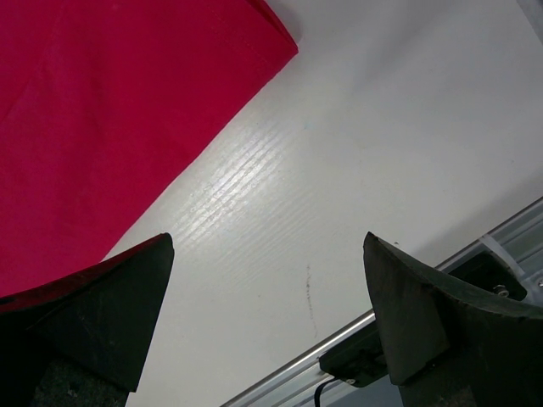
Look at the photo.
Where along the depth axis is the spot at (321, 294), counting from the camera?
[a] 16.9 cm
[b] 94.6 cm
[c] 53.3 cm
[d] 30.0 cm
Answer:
[d]
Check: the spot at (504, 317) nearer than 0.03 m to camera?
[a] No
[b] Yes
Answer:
[a]
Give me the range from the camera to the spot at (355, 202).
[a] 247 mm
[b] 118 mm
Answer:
[a]
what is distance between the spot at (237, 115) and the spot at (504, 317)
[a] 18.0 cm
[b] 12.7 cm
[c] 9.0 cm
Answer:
[a]
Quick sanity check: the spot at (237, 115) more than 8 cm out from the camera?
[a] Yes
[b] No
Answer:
[a]
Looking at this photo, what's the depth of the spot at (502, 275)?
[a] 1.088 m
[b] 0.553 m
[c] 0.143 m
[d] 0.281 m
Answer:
[d]
